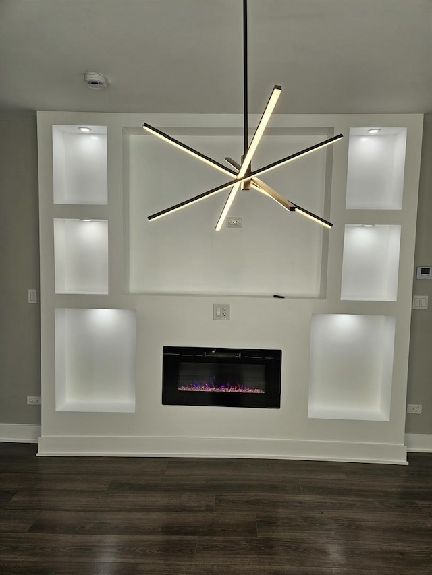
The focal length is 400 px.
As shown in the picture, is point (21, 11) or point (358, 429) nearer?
point (21, 11)

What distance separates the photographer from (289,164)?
3488 mm

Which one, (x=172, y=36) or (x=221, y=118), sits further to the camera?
(x=221, y=118)

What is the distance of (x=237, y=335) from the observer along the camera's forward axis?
11.0 ft

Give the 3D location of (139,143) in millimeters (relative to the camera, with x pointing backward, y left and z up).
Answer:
(-3500, 664, 1253)

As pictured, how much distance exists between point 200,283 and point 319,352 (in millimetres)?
1232

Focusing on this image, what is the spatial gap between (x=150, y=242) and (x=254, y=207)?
37.8 inches

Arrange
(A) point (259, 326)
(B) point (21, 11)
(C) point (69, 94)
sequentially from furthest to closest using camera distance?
1. (A) point (259, 326)
2. (C) point (69, 94)
3. (B) point (21, 11)

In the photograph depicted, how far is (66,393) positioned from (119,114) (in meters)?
2.45

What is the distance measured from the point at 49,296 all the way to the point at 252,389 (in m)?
1.86

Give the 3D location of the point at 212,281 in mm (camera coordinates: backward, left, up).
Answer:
(-3578, 27, 54)

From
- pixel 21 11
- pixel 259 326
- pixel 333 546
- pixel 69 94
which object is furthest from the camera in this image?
pixel 259 326

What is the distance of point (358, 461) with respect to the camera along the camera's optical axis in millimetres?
3354

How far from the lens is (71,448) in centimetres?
339

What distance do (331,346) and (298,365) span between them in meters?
0.45

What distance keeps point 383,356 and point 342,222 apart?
1.26 metres

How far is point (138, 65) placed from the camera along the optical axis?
2.34 metres

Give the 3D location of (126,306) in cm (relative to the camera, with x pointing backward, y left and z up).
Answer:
(-337, 75, -16)

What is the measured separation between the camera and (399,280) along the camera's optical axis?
328 cm

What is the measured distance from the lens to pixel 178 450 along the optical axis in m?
3.38

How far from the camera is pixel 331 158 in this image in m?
3.22

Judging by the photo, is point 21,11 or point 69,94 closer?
point 21,11

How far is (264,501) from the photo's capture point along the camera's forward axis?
9.07 ft
